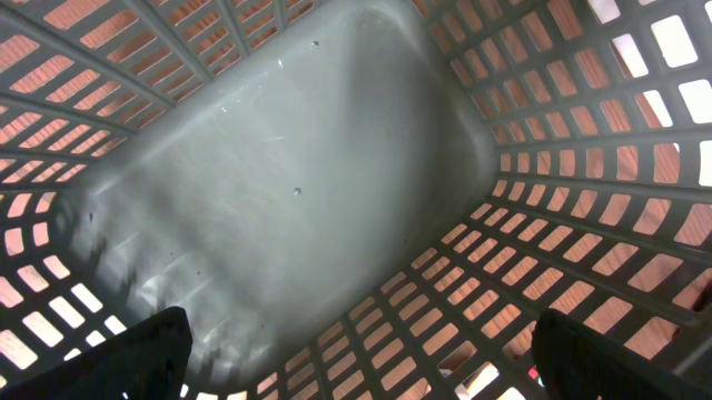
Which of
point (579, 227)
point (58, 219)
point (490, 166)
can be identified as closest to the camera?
point (579, 227)

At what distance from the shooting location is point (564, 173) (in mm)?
295

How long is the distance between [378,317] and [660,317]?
0.653ft

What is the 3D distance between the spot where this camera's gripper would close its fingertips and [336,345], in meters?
0.244

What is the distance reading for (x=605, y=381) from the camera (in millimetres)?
70

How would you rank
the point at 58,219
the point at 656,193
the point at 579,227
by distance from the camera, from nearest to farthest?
the point at 656,193 < the point at 579,227 < the point at 58,219

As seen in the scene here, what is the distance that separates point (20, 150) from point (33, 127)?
0.072 ft

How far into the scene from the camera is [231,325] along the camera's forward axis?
0.340 m

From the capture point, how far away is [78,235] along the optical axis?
0.306 m

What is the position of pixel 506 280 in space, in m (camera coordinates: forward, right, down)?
(0.260, 0.107, 0.058)

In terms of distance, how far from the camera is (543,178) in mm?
313

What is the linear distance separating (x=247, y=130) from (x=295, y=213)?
87 mm

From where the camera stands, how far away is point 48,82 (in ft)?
0.585

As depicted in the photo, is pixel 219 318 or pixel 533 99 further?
pixel 219 318

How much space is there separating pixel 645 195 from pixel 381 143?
207 mm

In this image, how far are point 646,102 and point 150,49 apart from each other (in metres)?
0.290

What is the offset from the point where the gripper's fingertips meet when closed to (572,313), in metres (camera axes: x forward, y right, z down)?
(0.111, 0.124, 0.032)

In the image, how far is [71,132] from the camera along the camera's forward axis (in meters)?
0.237

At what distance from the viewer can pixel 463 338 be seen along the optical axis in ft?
0.784

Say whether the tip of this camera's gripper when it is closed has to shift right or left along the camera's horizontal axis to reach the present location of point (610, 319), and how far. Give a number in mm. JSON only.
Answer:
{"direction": "right", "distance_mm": 135}

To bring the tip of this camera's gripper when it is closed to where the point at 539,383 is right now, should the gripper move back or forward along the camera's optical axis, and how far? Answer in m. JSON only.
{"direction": "forward", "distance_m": 0.090}

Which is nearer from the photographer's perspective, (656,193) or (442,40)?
(656,193)

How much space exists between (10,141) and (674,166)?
1.264 ft

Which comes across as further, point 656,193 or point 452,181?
point 452,181

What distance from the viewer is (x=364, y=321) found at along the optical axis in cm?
32.4

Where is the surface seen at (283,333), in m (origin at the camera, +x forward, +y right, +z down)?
(0.351, -0.074, 0.130)

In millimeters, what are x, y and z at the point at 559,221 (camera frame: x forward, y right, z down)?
(274, 153, 16)
